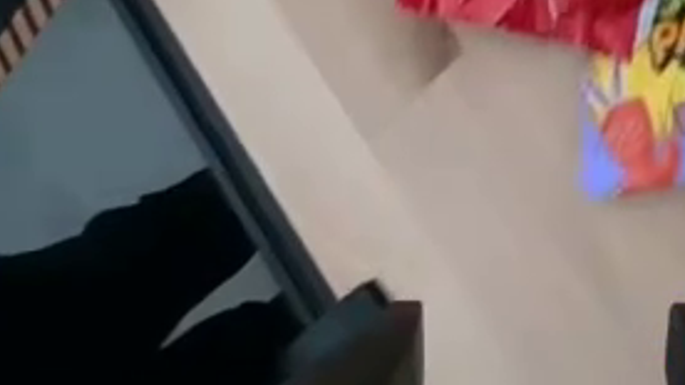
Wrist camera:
<question>depth of the spot at x=408, y=28
a: 15.5 centimetres b: 24.9 centimetres</question>
<answer>b</answer>
<question>What's the camera depth reading for the spot at x=480, y=155?
a: 24.0 centimetres b: 47.9 centimetres</question>
<answer>a</answer>
<question>I want to know how far the spot at x=296, y=110 is from the camera.
a: 28.1 centimetres b: 50.6 centimetres</question>
<answer>a</answer>
<question>Estimate the camera's range to the spot at x=487, y=90.
a: 47.2 centimetres b: 23.6 centimetres</question>
<answer>b</answer>
<question>In terms of distance to the camera, which is greater: the spot at x=413, y=105 or the spot at x=683, y=279?
a: the spot at x=683, y=279 b: the spot at x=413, y=105</question>
<answer>b</answer>
